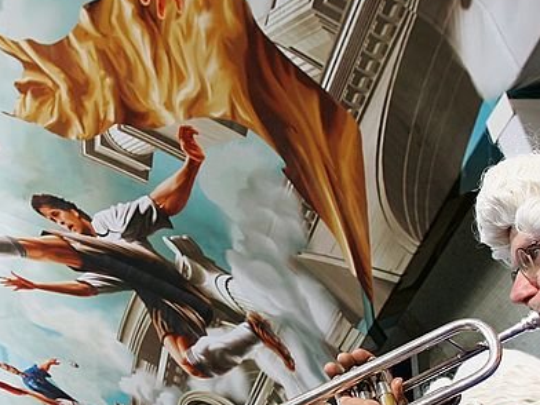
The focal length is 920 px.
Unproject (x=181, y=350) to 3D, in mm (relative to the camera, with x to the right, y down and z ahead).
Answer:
(-853, 1421, 8652)

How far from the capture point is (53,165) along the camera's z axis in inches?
270

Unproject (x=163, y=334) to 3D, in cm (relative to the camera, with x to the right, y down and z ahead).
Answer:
(-102, 126, 862)

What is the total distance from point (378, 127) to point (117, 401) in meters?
6.58

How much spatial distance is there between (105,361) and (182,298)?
2393mm

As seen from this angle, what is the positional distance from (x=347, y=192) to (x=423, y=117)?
847 millimetres

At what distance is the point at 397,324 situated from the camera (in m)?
5.92

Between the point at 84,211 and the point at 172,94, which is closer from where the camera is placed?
the point at 172,94

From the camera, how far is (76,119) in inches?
246

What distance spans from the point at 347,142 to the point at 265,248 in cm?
153

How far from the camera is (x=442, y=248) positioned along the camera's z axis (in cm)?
515

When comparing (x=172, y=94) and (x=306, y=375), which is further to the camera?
(x=306, y=375)

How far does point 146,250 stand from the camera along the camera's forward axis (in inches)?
293

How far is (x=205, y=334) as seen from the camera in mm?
8158

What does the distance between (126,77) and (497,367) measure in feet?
13.9

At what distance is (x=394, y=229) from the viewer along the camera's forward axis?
17.3ft

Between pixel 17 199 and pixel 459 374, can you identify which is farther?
pixel 17 199

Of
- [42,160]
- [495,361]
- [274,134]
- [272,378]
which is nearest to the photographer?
[495,361]

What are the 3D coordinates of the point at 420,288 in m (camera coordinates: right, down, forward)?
(0.90, 0.52, 5.58)

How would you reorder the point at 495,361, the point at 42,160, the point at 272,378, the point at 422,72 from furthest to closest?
the point at 272,378, the point at 42,160, the point at 422,72, the point at 495,361

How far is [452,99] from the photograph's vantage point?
4.42 m

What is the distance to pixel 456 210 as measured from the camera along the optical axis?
4.82 metres

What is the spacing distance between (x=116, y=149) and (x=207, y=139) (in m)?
0.85
